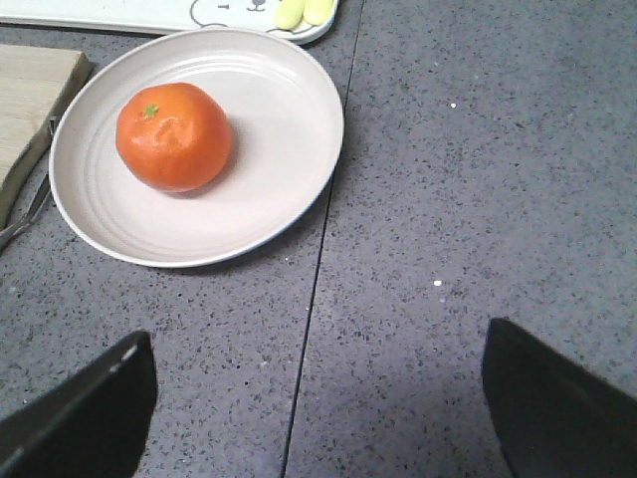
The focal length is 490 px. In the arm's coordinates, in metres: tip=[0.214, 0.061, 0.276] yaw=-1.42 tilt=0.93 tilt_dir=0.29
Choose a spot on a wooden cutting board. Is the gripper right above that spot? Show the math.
Wooden cutting board: at (41, 79)
Where the gripper would land: (383, 449)
Offset right in the image ≈ -0.239 m
Offset up in the image ≈ 0.276 m
Image right, in the arm's axes = (cos(yaw), sin(yaw)) = (cos(-1.42), sin(-1.42)) = (0.150, -0.989)
Image up, in the arm's axes = (-sin(yaw), cos(yaw)) = (0.989, 0.150)
Move = offset right × image right + offset up × image up = -0.239 × (0.150, -0.989) + 0.276 × (0.989, 0.150) = (0.237, 0.278) m
New position = tip + move = (0.214, 0.061) + (0.237, 0.278) = (0.451, 0.339) m
Length of the move = √(0.237² + 0.278²) = 0.365 m
Lined up (within 0.02 m)? 0.365 ≥ 0.02, so no
